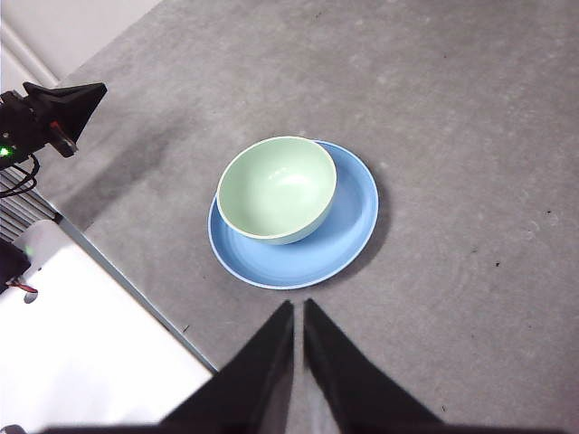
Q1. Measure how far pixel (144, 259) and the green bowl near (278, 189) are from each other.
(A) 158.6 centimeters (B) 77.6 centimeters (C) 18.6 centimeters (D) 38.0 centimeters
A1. (C)

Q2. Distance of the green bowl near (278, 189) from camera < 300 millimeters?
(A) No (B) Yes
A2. (A)

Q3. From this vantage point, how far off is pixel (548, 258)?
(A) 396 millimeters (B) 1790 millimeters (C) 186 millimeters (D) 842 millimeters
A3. (A)

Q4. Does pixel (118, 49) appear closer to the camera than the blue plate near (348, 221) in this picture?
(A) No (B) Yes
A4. (A)

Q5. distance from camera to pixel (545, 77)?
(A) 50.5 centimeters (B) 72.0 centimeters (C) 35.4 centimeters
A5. (A)

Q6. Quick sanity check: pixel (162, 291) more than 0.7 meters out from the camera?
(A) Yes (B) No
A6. (B)

